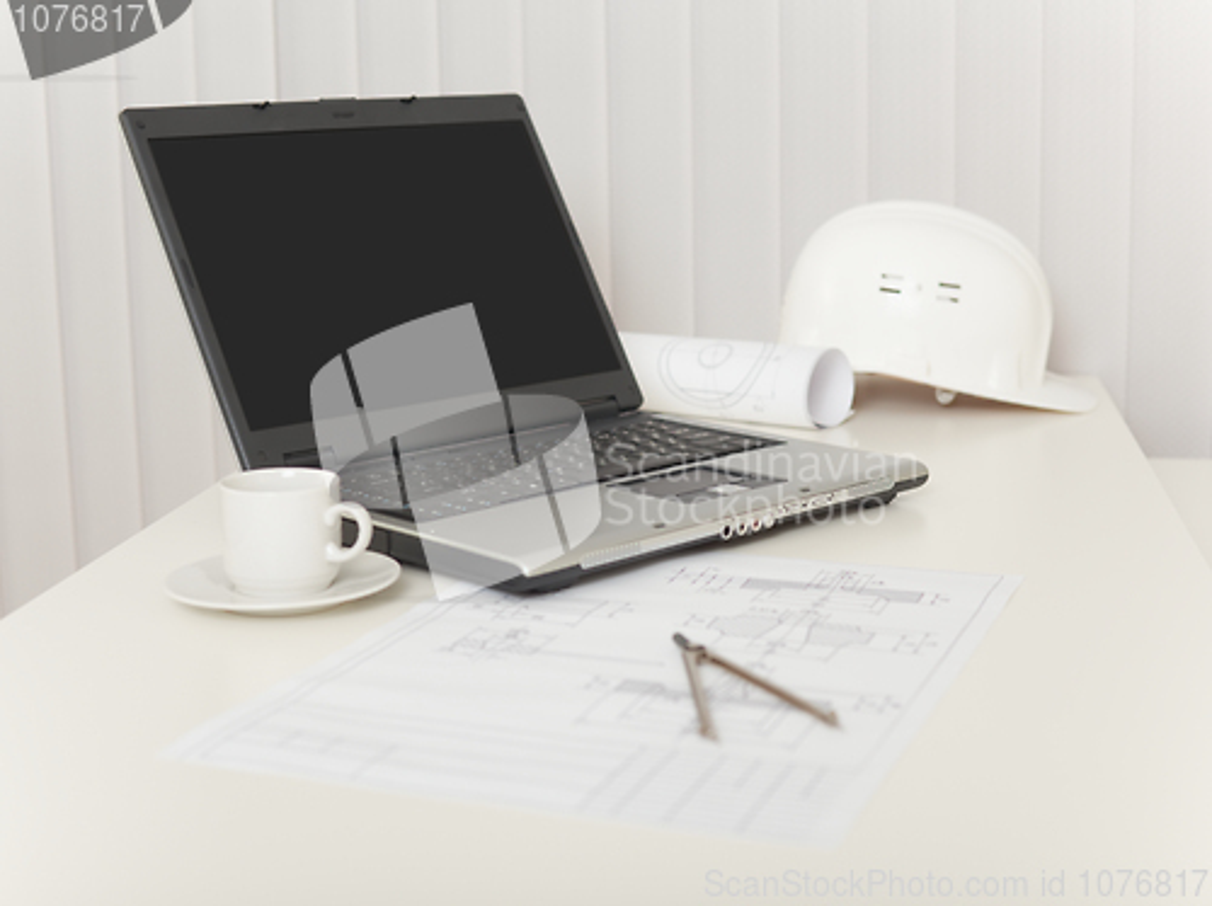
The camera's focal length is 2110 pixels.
Query: Checking: how far is the white saucer from my camera right now? Answer in feet. Use a full sentence.
Result: In this image, the depth of the white saucer is roughly 3.7 feet.
Query: How far away from the viewer does the blueprint on table seen at 633,698 sit? Answer in feet. Use a full sentence.
Result: The image puts the blueprint on table seen at 633,698 at a depth of 3.3 feet.
Query: I want the depth gap: how far behind the laptop seen at 449,255 is the point at 658,296? Answer in feet. Use a full sentence.
Result: The point at 658,296 is farther from the camera than the laptop seen at 449,255 by 1.2 feet.
